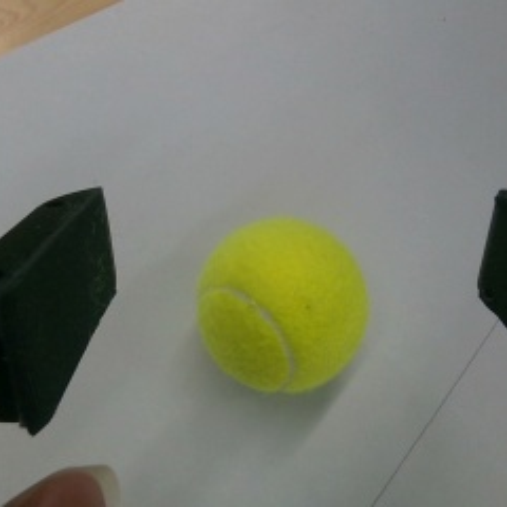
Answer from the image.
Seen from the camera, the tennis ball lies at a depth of 14.9 cm.
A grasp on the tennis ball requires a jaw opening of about 6.2 cm.
